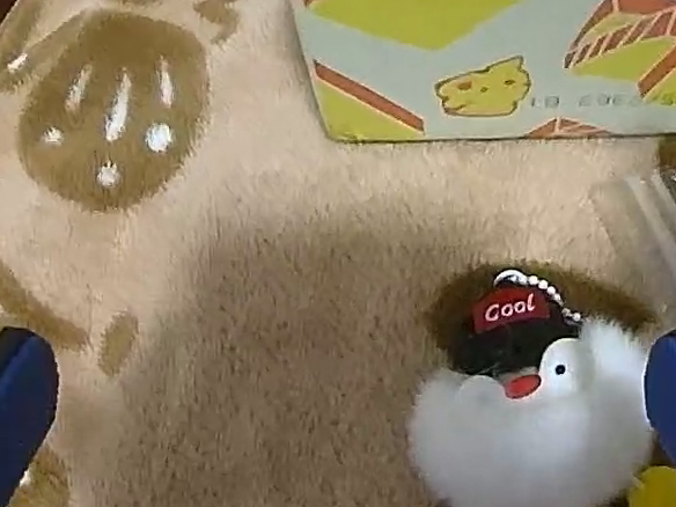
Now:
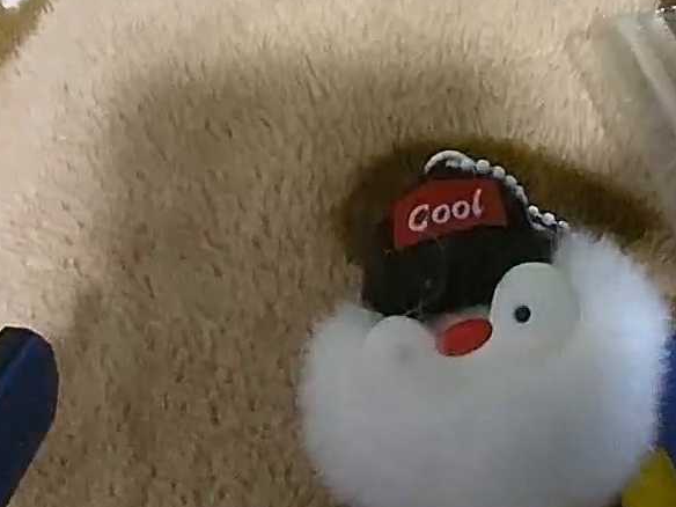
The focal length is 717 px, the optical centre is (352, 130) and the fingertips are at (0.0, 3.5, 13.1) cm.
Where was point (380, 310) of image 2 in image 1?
[467, 371]
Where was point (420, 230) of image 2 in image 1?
[493, 320]
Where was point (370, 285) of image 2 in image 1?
[457, 358]
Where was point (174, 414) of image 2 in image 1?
[306, 457]
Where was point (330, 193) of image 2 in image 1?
[424, 301]
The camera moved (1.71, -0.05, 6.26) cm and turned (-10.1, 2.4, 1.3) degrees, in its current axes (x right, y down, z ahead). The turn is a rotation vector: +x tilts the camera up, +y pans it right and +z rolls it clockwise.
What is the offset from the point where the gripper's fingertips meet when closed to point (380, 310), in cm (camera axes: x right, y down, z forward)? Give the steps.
Match in image 1: (467, 371)
Lens distortion: too large to triangulate
Estimated depth ≈ 11.2 cm
Right of the camera = (x − centre x) × depth / focal length = (380 − 352) × 11.2 / 717 = 0.4 cm
Down from the camera = (y − centre y) × depth / focal length = (310 − 130) × 11.2 / 717 = 2.8 cm
Offset = (right, down, depth) − fingertips = (0.4, 2.8, 11.2) − (0.0, 3.5, 13.1) = (0.4, -0.7, -1.9) cm
Between the fingers? maybe
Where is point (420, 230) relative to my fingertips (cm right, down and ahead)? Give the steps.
Match in image 1: (493, 320)
Lens distortion: too large to triangulate
Estimated depth ≈ 11.4 cm
Right of the camera = (x − centre x) × depth / focal length = (420 − 352) × 11.4 / 717 = 1.1 cm
Down from the camera = (y − centre y) × depth / focal length = (230 − 130) × 11.4 / 717 = 1.6 cm
Offset = (right, down, depth) − fingertips = (1.1, 1.6, 11.4) − (0.0, 3.5, 13.1) = (1.1, -1.9, -1.7) cm
Between the fingers? no
